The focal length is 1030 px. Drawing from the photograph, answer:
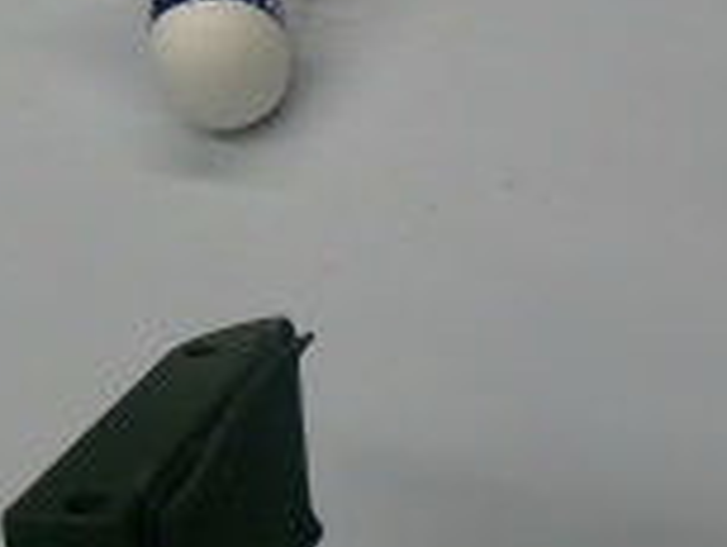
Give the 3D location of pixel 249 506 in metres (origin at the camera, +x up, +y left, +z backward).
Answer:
(-0.019, 0.009, -0.087)

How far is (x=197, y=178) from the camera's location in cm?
21.0

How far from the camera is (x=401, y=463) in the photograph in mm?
148

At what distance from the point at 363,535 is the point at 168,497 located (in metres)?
0.07

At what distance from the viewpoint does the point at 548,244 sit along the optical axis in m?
0.17

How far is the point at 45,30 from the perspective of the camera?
27.0 centimetres

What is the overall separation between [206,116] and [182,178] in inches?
0.53

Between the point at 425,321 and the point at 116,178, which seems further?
the point at 116,178

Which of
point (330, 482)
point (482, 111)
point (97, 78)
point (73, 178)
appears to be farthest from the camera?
point (97, 78)

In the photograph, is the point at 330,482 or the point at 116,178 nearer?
the point at 330,482

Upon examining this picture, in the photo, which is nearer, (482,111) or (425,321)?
(425,321)

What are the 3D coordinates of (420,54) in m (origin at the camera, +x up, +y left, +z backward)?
(0.045, -0.013, -0.218)

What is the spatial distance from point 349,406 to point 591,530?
0.144ft

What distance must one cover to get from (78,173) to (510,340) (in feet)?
0.35

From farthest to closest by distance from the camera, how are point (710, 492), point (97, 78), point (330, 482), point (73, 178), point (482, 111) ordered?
point (97, 78) > point (73, 178) > point (482, 111) > point (330, 482) > point (710, 492)

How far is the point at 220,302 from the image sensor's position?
0.18 m

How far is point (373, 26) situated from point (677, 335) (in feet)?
0.37

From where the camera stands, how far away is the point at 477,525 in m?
0.14

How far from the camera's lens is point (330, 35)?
0.761ft

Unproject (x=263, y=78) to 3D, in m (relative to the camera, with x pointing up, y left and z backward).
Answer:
(0.036, 0.017, -0.204)

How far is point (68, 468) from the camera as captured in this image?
7.7 centimetres

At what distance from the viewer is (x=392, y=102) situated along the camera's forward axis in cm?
20.9
